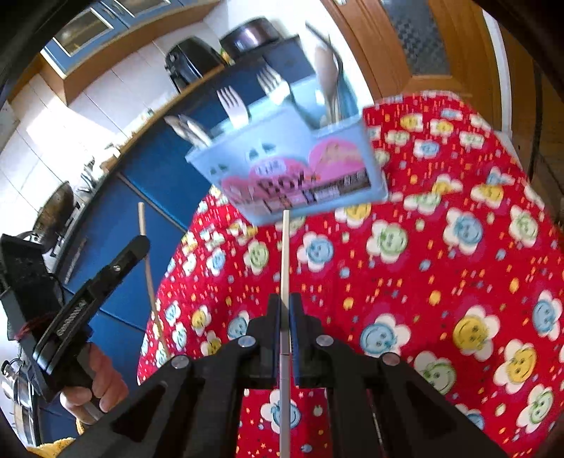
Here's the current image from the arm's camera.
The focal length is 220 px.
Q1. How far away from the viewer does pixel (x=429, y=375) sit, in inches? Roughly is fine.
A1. I'd say 4 inches.

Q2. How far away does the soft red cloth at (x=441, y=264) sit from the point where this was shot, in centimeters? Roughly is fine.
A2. The depth is 14 centimeters.

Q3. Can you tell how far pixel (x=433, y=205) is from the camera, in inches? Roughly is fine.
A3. Depth: 6 inches.

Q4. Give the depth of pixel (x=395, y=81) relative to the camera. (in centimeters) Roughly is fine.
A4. It's roughly 86 centimeters from the lens.

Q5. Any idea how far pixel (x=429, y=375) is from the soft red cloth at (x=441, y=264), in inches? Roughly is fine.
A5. Looks like 3 inches.

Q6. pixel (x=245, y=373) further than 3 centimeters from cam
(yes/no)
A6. Yes

